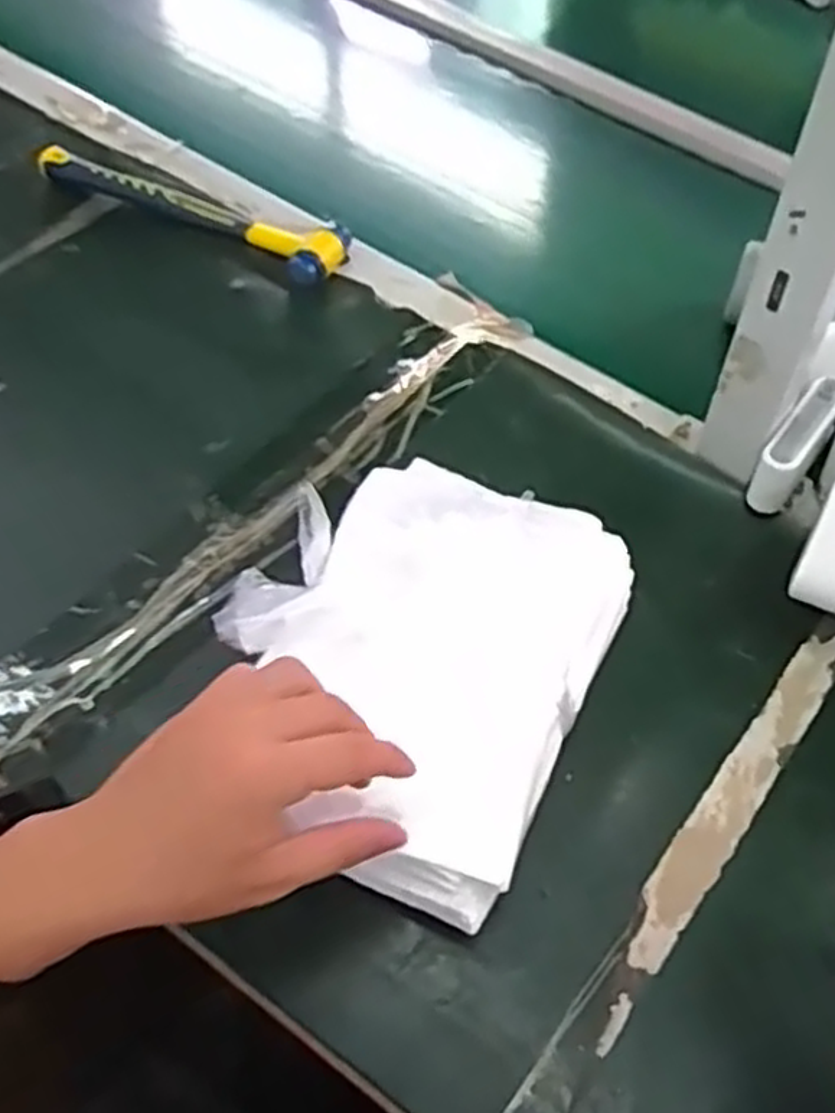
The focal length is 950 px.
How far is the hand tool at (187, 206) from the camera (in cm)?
70.5
